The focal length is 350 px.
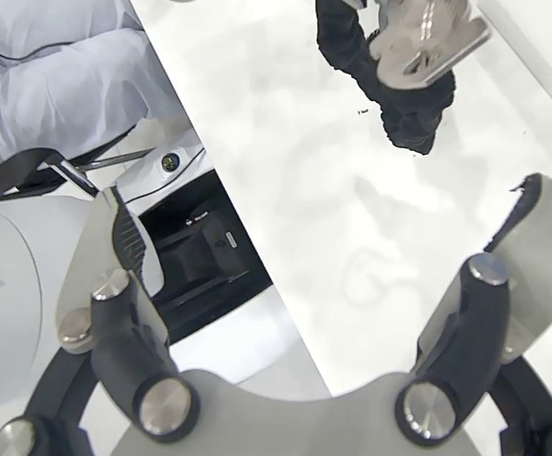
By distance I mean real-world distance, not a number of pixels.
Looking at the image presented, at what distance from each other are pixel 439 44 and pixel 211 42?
43.7 centimetres

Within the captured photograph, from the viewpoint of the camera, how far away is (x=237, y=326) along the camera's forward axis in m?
0.814

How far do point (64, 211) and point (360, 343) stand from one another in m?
0.398

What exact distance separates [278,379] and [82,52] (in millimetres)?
1036

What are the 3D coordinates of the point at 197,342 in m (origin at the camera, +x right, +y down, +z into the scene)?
(-0.177, 0.251, 0.853)

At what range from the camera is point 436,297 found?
39.0cm

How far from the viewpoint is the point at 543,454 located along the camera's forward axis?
6.7cm

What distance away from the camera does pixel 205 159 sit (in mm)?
795

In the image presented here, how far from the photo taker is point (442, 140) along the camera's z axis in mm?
361

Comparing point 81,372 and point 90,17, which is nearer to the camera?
point 81,372

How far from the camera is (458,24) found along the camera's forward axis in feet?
0.336

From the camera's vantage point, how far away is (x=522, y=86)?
1.042 feet

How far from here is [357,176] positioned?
1.339 ft

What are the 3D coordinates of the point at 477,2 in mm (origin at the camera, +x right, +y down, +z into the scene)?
(211, -235, 306)

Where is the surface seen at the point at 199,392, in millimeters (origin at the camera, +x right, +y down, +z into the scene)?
(-14, 29, 68)

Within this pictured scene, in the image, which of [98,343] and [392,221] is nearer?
[98,343]

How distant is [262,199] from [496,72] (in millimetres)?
316

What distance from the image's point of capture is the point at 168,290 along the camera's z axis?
35.64 inches

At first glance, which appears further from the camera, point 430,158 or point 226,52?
point 226,52

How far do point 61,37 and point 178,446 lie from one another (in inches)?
34.31

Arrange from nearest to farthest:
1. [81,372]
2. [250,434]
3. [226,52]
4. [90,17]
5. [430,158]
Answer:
[250,434], [81,372], [430,158], [226,52], [90,17]

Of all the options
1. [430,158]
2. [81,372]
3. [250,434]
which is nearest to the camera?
[250,434]

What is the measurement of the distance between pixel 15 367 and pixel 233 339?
1.606ft
